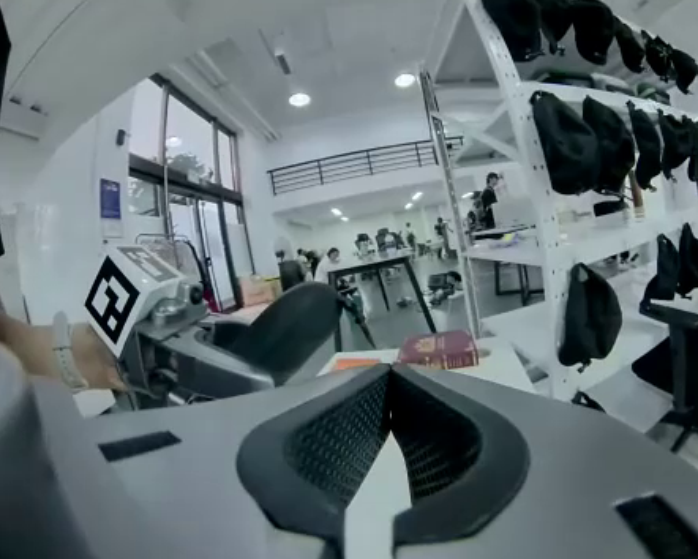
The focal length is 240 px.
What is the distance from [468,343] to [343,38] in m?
5.012

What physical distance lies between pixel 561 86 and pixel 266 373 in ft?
2.689

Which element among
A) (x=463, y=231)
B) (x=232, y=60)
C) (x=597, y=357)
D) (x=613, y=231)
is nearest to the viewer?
(x=597, y=357)

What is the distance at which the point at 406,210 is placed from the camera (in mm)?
5541

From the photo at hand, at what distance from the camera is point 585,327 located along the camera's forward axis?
365mm

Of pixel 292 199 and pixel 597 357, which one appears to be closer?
pixel 597 357

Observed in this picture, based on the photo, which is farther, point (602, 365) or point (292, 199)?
point (292, 199)

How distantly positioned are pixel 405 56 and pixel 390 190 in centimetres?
301.8

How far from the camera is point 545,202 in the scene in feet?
1.287

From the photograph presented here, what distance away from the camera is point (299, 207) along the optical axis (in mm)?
5919

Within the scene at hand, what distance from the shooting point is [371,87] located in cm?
439.1

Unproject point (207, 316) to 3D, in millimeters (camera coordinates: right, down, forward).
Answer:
(-148, 41, 242)

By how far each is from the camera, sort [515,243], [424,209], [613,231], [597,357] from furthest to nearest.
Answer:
[424,209]
[515,243]
[613,231]
[597,357]

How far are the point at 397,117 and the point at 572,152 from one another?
6144 millimetres

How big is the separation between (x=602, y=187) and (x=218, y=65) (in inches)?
221.70

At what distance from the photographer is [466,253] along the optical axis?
942 mm

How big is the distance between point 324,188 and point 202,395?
608.0cm

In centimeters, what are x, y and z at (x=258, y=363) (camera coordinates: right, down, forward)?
(-7.0, 6.5, 18.1)

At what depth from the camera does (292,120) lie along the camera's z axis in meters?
5.492

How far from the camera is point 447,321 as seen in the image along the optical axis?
207.7cm

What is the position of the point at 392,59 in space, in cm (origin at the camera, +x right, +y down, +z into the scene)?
(66.6, -434.0, 350.1)

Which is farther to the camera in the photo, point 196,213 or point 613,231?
point 196,213

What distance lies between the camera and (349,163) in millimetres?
5558
